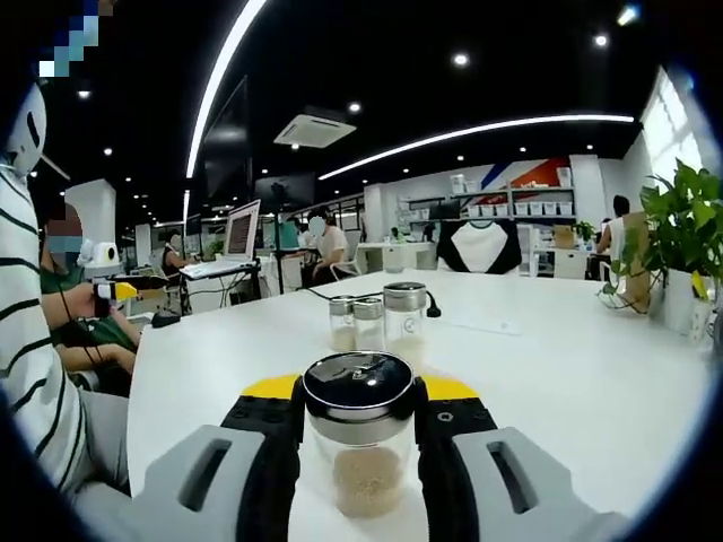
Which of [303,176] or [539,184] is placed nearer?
[303,176]

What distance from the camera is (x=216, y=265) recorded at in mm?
861

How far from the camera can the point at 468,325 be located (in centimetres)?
43.2

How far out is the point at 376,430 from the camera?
3.37 inches

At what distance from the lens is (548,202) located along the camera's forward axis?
130.72 inches

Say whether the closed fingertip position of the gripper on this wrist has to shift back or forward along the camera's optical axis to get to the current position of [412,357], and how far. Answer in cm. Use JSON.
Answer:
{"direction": "forward", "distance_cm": 15.0}

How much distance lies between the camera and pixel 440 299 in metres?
0.635

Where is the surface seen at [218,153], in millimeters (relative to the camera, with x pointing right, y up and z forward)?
(-636, 531, 842)

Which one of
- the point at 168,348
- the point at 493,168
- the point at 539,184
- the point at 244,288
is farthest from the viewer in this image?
the point at 493,168

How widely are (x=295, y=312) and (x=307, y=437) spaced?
44.7 cm

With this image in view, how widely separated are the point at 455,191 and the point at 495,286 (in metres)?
4.778

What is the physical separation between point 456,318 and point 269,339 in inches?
15.54

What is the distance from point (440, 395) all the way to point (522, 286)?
2.622 feet

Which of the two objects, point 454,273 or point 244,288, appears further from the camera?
point 244,288

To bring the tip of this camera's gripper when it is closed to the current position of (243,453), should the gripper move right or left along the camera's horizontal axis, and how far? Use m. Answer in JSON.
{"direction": "left", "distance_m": 0.042}

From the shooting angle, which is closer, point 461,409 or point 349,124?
point 461,409

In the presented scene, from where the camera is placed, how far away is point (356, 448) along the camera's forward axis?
9.0 cm

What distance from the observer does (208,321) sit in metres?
0.541

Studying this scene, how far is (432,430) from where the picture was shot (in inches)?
2.36

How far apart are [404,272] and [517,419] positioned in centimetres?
98.1

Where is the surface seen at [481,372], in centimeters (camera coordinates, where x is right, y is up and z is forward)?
(16.6, -13.8, 27.1)

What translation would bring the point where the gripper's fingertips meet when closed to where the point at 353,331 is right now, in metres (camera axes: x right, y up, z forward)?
(-0.021, -0.039, 0.233)

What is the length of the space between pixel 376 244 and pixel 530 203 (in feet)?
10.376

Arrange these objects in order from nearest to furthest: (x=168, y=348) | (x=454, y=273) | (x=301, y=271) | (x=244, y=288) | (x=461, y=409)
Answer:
(x=461, y=409) → (x=168, y=348) → (x=454, y=273) → (x=244, y=288) → (x=301, y=271)

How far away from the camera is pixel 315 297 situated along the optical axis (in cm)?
75.7

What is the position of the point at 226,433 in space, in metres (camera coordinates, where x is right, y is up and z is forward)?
(-0.039, -0.048, 0.050)

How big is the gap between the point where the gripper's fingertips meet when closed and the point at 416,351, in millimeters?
168
